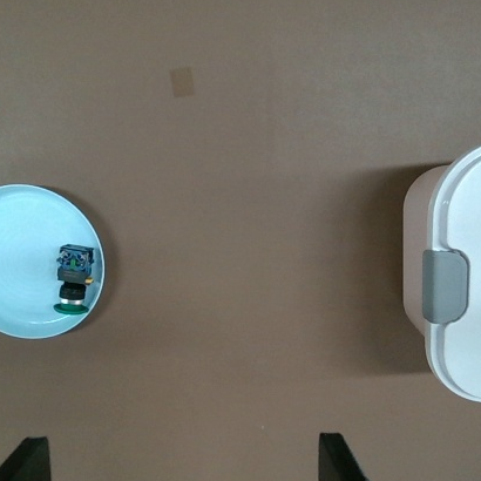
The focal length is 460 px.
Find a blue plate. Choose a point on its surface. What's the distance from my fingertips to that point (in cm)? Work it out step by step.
Where the fingertips would meet: pixel (187, 443), depth: about 16.4 cm
Blue plate: pixel (7, 236), depth: about 53.8 cm
Ahead = object depth - fingertip depth = 53.8 - 16.4 = 37.4 cm
Right of the fingertips: about -23.7 cm
Down from the fingertips: about -10.4 cm
Distance = sqrt(ahead^2 + right^2 + down^2) = sqrt(37.4^2 + (-23.7)^2 + (-10.4)^2) = 45.5 cm
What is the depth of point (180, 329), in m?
0.563
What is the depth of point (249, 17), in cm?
48.3
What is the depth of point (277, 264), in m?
0.543
